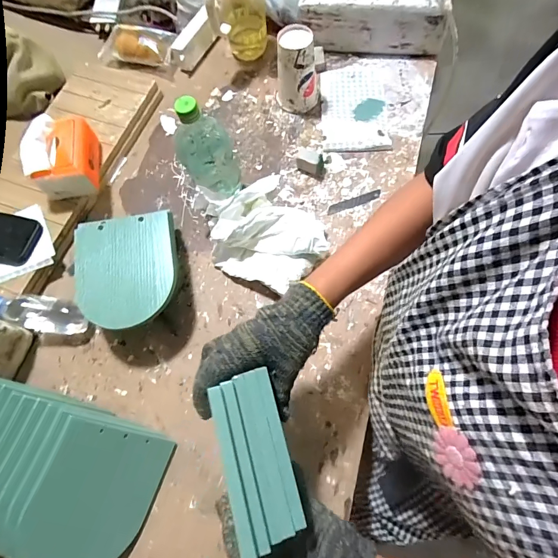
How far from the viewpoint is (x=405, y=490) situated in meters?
0.51

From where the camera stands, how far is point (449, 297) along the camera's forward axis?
0.27 meters

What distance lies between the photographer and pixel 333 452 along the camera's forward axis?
1.637ft

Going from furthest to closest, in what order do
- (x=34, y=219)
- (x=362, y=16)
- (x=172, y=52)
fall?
(x=172, y=52) > (x=362, y=16) > (x=34, y=219)

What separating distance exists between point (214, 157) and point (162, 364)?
32.9 cm

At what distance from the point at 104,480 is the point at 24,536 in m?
0.09

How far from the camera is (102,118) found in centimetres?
72.7

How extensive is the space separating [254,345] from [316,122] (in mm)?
533

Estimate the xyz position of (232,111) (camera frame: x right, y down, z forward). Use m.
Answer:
(-0.097, -0.353, 0.759)

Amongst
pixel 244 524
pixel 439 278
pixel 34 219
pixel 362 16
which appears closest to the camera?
pixel 439 278

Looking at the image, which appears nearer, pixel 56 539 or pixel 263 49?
pixel 56 539

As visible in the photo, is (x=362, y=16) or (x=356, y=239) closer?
(x=356, y=239)

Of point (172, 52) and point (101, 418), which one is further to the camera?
point (172, 52)

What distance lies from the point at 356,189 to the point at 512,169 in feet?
1.38

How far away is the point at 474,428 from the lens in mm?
235

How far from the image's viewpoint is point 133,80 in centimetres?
77.3

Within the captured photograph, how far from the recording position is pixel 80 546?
0.43m

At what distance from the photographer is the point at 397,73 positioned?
2.479 feet

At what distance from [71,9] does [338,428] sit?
109.6 centimetres

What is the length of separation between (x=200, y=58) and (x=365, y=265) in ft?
2.26

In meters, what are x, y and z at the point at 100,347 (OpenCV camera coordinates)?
(-0.290, 0.111, 0.584)

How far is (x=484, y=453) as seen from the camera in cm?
23.0

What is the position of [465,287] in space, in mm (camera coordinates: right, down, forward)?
(132, 6, 254)
